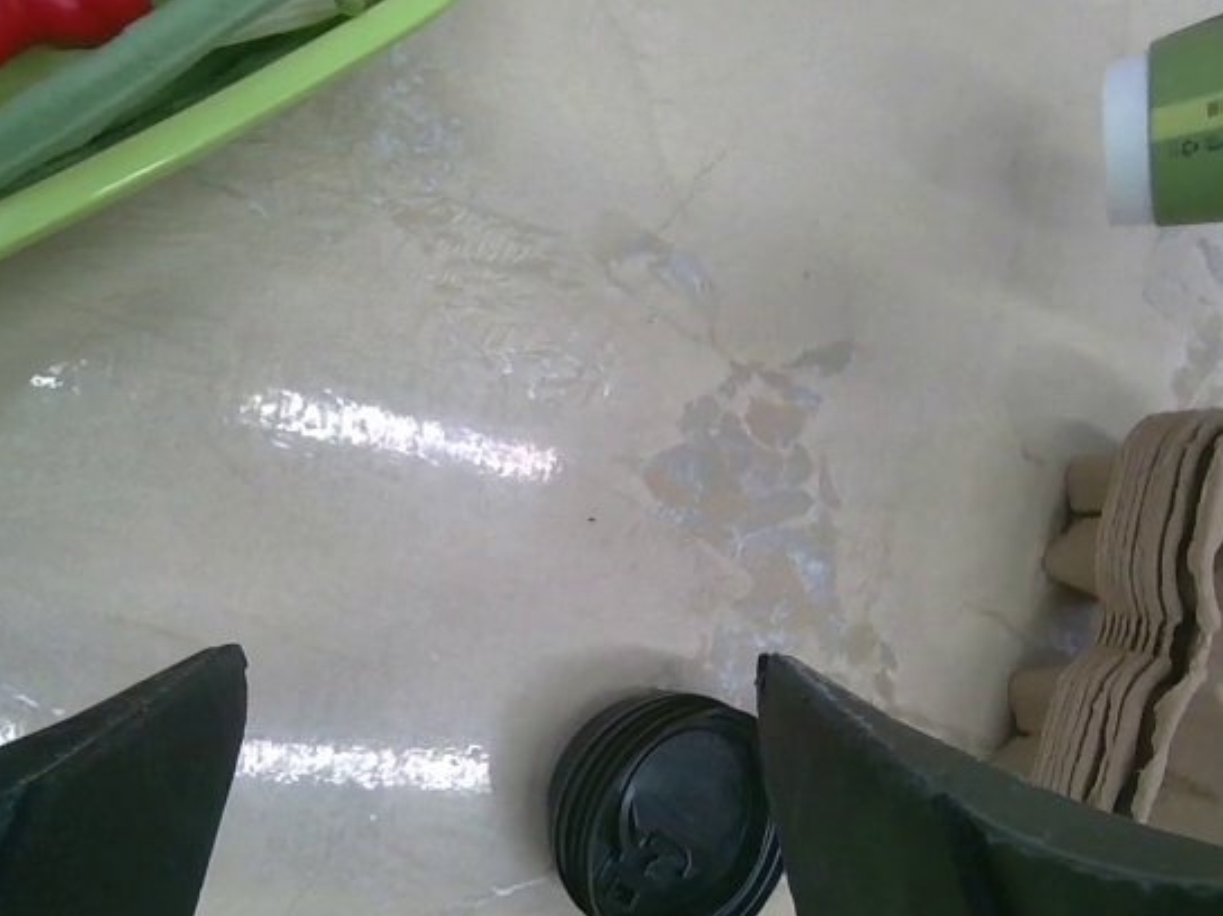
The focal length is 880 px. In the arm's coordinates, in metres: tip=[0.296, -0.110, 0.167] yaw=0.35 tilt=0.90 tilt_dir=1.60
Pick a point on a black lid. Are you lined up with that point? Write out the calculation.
Black lid: at (663, 834)
Going straight down, the gripper lands at: (337, 598)
Error right in the image ≈ 0.111 m
Error up in the image ≈ -0.084 m
Image right, in the arm's axes = (cos(yaw), sin(yaw)) = (cos(0.35), sin(0.35)) = (0.939, 0.343)
Image up, in the arm's axes = (-sin(yaw), cos(yaw)) = (-0.343, 0.939)
Move = error right · image right + error up · image up = 0.111 · (0.939, 0.343) + (-0.084) · (-0.343, 0.939) = (0.133, -0.041) m
Target = tip + move = (0.296, -0.110) + (0.133, -0.041) = (0.429, -0.151) m
Distance to move = √(0.133² + (-0.041)²) = 0.139 m
Lined up (within 0.02 m)? 0.139 ≥ 0.02, so no
